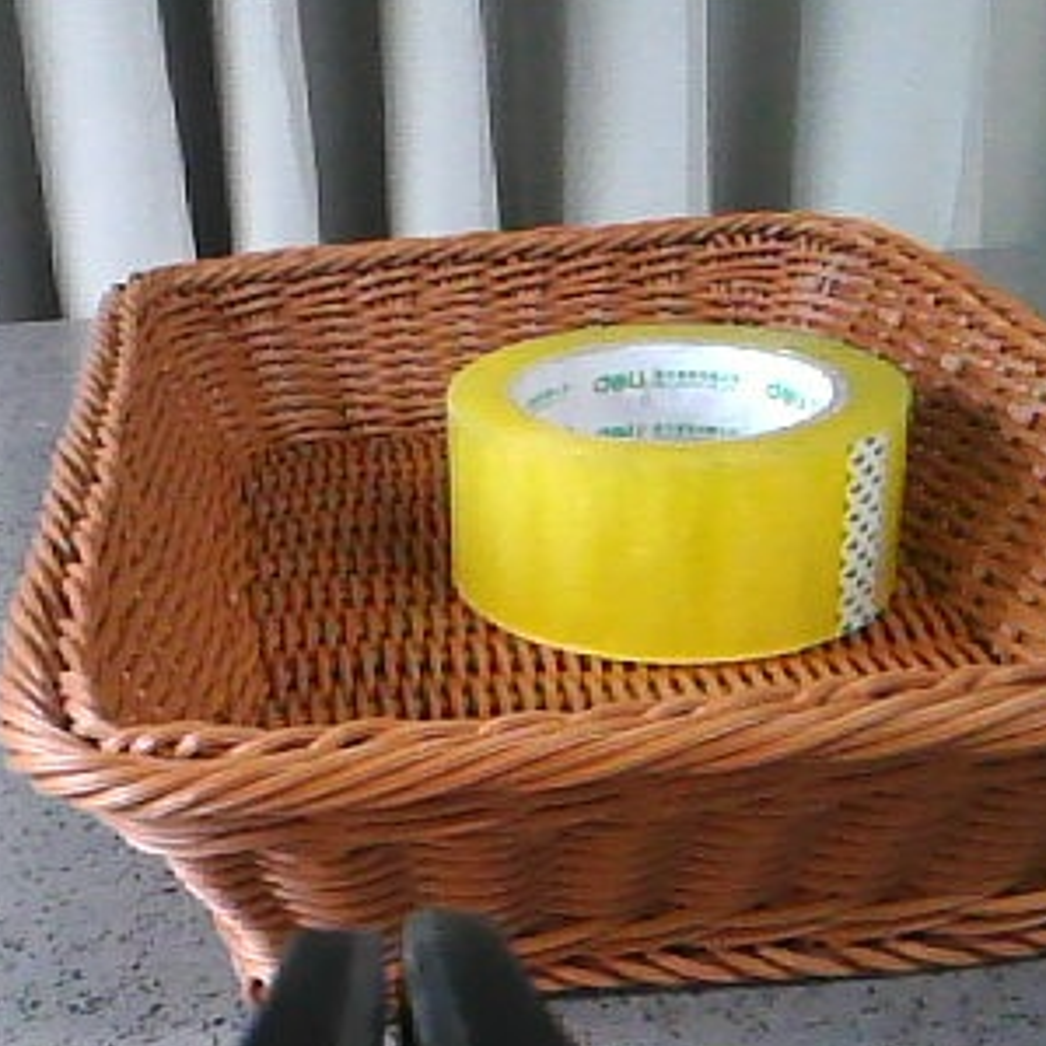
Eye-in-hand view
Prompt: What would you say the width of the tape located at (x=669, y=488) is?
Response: 10.7 cm

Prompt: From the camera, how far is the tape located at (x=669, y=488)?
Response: 37.8 cm

